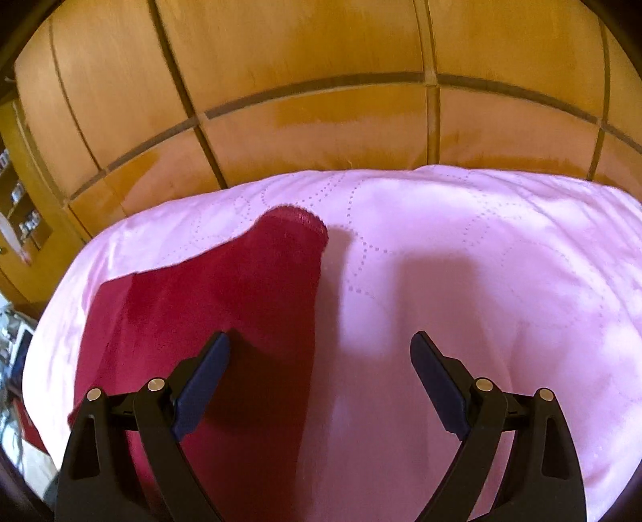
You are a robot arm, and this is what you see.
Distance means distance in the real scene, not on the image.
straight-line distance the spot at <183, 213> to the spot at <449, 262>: 14.6 in
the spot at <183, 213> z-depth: 13.6 in
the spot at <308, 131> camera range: 13.1 in
